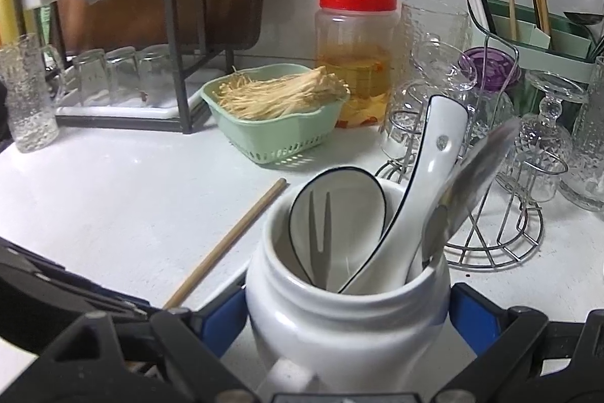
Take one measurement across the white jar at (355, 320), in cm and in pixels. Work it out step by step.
Actual span ~ 6.5 cm
Edges: (248, 268), (423, 353)
Span in the image = sqrt((423 - 248)**2 + (353 - 268)**2) = 195 px
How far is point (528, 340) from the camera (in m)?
0.07
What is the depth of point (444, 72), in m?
0.29
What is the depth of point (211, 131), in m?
0.44
